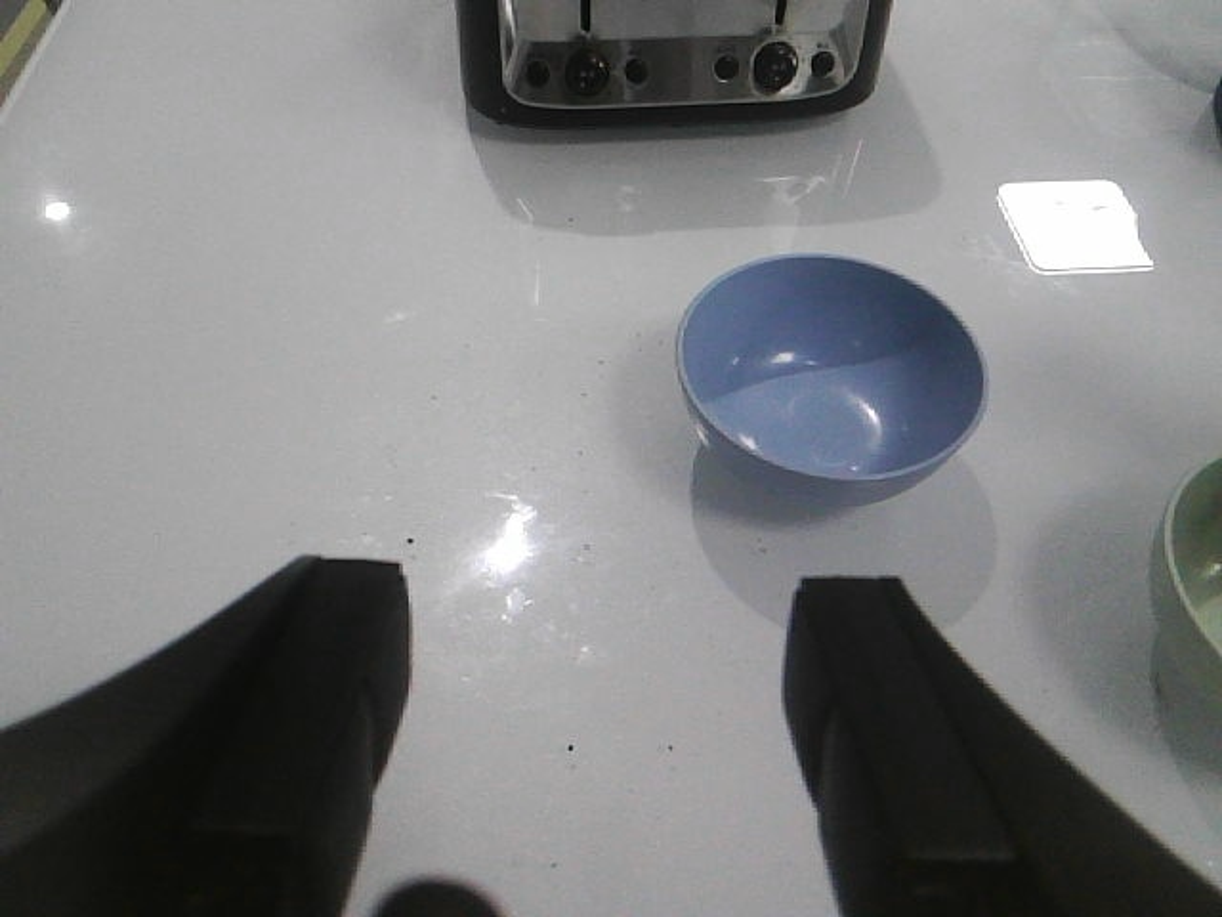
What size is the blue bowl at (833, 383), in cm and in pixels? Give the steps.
Physical size: about 13.2 cm
Edge pixels: (680, 332), (976, 423)
Apparent size = sqrt((976 - 680)^2 + (423 - 332)^2) = 310 px
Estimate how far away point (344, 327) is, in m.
0.496
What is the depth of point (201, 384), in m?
0.470
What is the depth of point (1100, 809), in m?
0.075
